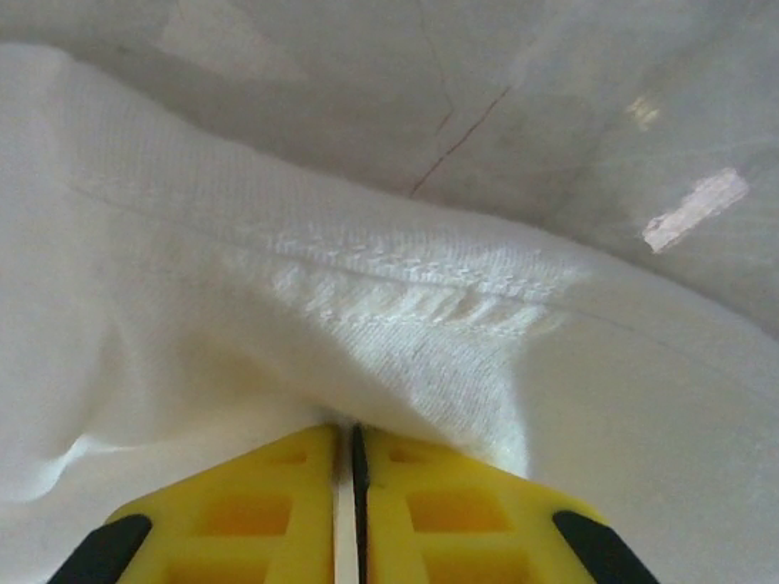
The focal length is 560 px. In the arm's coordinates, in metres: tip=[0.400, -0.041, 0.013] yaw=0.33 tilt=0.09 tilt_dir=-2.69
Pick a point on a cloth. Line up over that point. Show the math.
Cloth: pixel (134, 298)
Going straight down, the gripper lands at: (349, 455)
Gap right in the picture ~ -0.028 m
Gap up in the picture ~ 0.033 m
Picture right, in the arm's axes = (cos(yaw), sin(yaw)) = (cos(0.33), sin(0.33)) = (0.946, 0.324)
Picture up, in the arm's axes = (-sin(yaw), cos(yaw)) = (-0.324, 0.946)
Move = gap right * picture right + gap up * picture up = -0.028 * (0.946, 0.324) + 0.033 * (-0.324, 0.946) = (-0.037, 0.022) m
Target = tip + move = (0.400, -0.041) + (-0.037, 0.022) = (0.363, -0.019) m
Distance to move = sqrt((-0.037)**2 + 0.022**2) = 0.043 m
Already lined up (within 0.02 m)? 0.043 >= 0.02, so no
